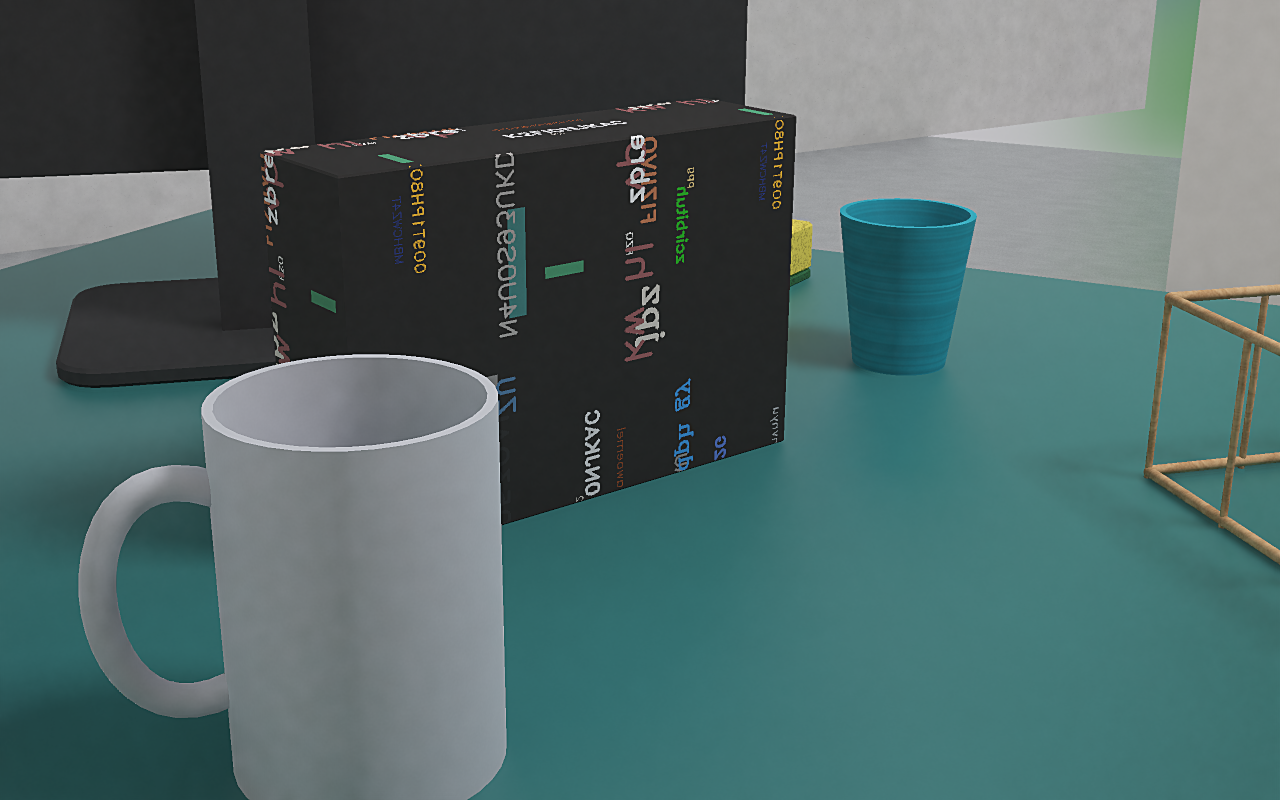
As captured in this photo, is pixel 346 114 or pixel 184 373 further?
pixel 346 114

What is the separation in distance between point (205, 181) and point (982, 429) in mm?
3449

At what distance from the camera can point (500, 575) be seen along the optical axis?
1.501ft

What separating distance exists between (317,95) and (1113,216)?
11.783 feet

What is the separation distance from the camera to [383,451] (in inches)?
16.03

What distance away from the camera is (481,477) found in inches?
17.05

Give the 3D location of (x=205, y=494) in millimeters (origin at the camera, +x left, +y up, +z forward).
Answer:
(118, -26, 433)

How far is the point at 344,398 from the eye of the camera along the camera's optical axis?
48.1 centimetres

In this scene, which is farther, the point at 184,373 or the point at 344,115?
the point at 344,115

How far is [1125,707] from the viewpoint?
1.664ft

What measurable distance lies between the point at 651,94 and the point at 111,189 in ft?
10.433

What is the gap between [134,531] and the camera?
630mm

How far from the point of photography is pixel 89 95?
0.823 m

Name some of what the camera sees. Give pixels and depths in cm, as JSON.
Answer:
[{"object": "box", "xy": [558, 279], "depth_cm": 62.2}, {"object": "monitor", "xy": [298, 93], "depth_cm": 82.3}]

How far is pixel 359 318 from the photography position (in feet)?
1.871

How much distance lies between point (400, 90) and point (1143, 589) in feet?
1.579

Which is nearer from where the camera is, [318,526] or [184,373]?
[318,526]

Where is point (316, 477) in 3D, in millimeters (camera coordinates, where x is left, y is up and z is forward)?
(83, -20, 407)
